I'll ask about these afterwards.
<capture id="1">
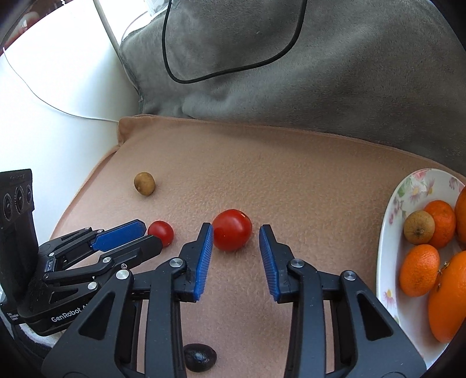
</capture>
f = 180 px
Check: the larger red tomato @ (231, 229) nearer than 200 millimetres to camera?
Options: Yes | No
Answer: Yes
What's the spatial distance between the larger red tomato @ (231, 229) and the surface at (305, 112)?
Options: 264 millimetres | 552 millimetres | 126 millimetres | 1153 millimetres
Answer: 126 millimetres
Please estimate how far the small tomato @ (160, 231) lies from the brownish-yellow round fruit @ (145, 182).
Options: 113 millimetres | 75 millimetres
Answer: 75 millimetres
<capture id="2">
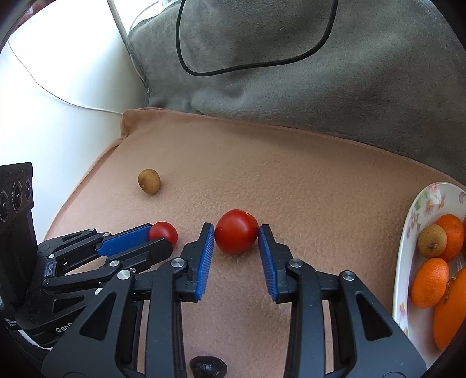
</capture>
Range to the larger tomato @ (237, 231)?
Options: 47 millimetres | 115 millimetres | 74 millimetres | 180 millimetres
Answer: 115 millimetres
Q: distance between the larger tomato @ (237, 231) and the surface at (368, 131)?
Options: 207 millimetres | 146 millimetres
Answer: 146 millimetres
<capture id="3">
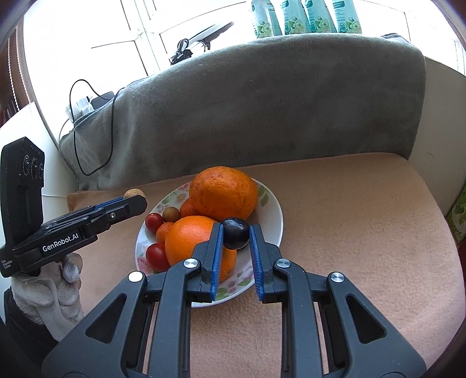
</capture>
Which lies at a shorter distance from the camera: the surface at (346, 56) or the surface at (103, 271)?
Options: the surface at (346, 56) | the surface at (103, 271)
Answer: the surface at (346, 56)
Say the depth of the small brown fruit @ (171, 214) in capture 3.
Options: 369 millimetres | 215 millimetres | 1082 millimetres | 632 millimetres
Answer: 215 millimetres
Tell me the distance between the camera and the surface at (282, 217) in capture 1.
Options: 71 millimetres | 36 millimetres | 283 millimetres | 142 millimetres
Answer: 142 millimetres
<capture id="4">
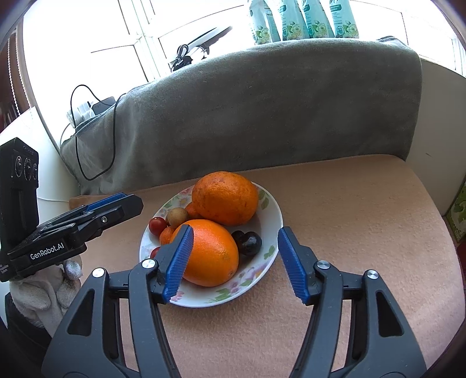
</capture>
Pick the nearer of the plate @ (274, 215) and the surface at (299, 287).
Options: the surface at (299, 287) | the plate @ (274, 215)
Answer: the surface at (299, 287)
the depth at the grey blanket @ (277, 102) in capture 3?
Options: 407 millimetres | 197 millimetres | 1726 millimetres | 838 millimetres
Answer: 197 millimetres
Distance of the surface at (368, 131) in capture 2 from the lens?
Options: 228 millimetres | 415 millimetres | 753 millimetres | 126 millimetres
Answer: 126 millimetres
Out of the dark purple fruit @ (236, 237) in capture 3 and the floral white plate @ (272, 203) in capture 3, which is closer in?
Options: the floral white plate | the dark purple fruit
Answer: the dark purple fruit
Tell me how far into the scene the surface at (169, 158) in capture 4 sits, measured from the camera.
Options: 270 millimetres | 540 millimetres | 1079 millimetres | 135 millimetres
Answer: 270 millimetres
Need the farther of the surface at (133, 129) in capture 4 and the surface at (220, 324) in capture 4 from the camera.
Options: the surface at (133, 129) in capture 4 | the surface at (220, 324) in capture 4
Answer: the surface at (133, 129) in capture 4
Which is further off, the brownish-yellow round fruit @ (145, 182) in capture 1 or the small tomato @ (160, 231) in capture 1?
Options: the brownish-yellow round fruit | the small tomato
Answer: the brownish-yellow round fruit
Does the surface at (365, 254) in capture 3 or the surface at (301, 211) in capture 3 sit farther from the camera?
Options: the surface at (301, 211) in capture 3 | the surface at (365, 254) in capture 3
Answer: the surface at (301, 211) in capture 3
